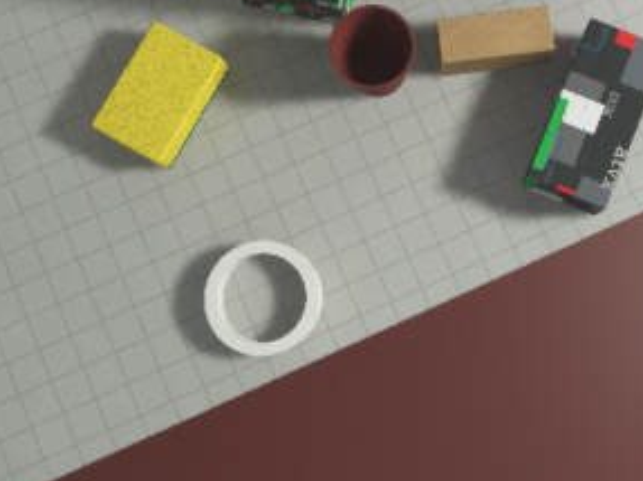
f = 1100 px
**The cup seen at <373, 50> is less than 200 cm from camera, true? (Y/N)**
Y

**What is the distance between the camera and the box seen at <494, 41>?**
Somewhere near 91.4 cm.

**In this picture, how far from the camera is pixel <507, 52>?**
Estimated at 91.3 cm.

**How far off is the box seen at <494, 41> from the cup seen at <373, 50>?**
Straight line: 11.8 cm.

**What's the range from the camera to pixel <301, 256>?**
Its depth is about 95.1 cm.

